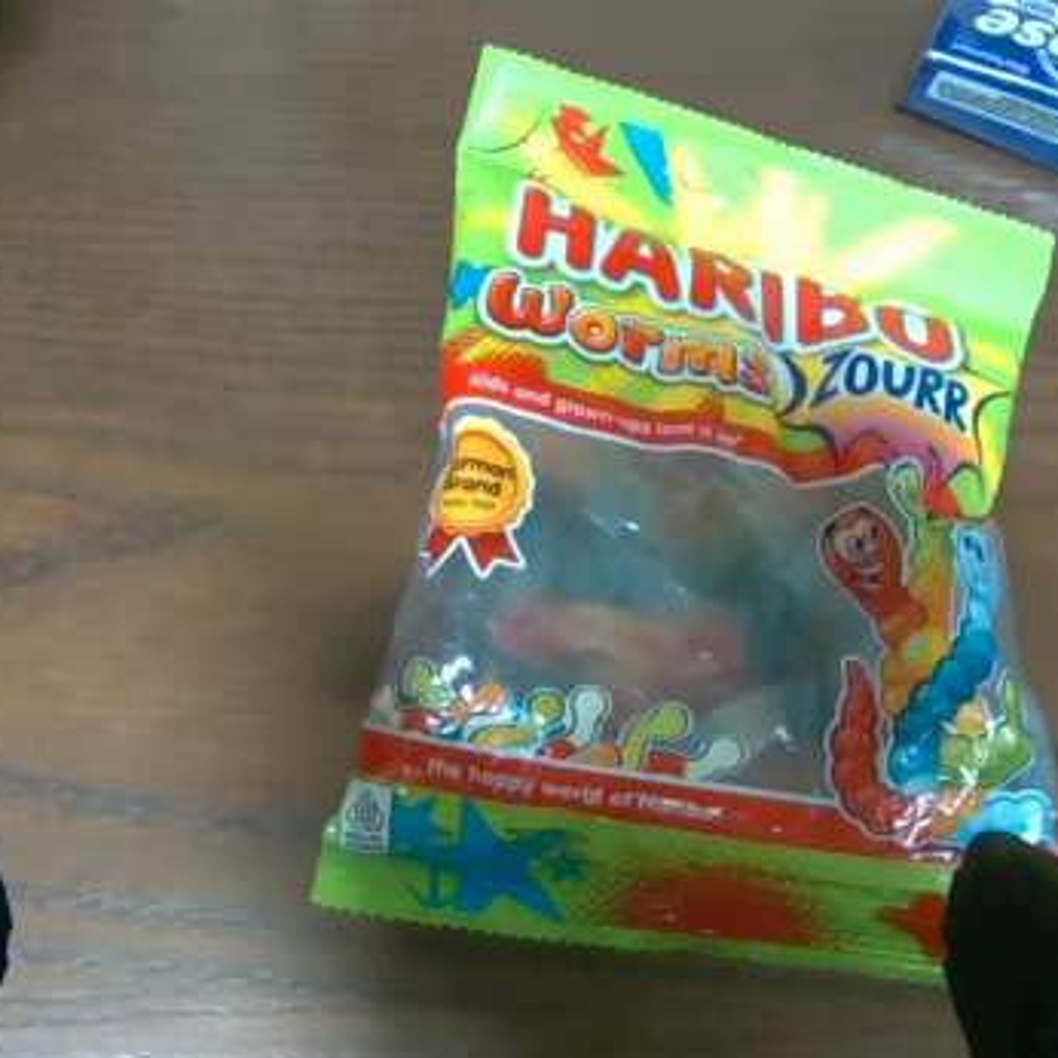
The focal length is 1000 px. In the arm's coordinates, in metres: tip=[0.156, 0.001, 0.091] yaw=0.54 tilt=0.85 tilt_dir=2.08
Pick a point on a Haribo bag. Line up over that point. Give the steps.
Haribo bag: at (701, 738)
Spot straight below the gripper: (442, 948)
Gap right in the picture ≈ 0.045 m
Gap up in the picture ≈ 0.035 m
Picture right, in the arm's axes = (cos(yaw), sin(yaw)) = (cos(0.54), sin(0.54)) = (0.858, 0.514)
Picture up, in the arm's axes = (-sin(yaw), cos(yaw)) = (-0.514, 0.858)
Move = gap right × picture right + gap up × picture up = 0.045 × (0.858, 0.514) + 0.035 × (-0.514, 0.858) = (0.021, 0.053) m
Target = tip + move = (0.156, 0.001) + (0.021, 0.053) = (0.177, 0.054) m
Length of the move = √(0.021² + 0.053²) = 0.057 m
Already lined up (within 0.02 m)? 0.057 ≥ 0.02, so no
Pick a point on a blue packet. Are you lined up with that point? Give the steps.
Blue packet: at (1056, 81)
Spot straight below the gripper: (442, 948)
Gap right in the picture ≈ 0.155 m
Gap up in the picture ≈ 0.206 m
Picture right, in the arm's axes = (cos(yaw), sin(yaw)) = (cos(0.54), sin(0.54)) = (0.858, 0.514)
Picture up, in the arm's axes = (-sin(yaw), cos(yaw)) = (-0.514, 0.858)
Move = gap right × picture right + gap up × picture up = 0.155 × (0.858, 0.514) + 0.206 × (-0.514, 0.858) = (0.027, 0.256) m
Target = tip + move = (0.156, 0.001) + (0.027, 0.256) = (0.183, 0.257) m
Length of the move = √(0.027² + 0.256²) = 0.257 m
Lined up (within 0.02 m)? 0.257 ≥ 0.02, so no
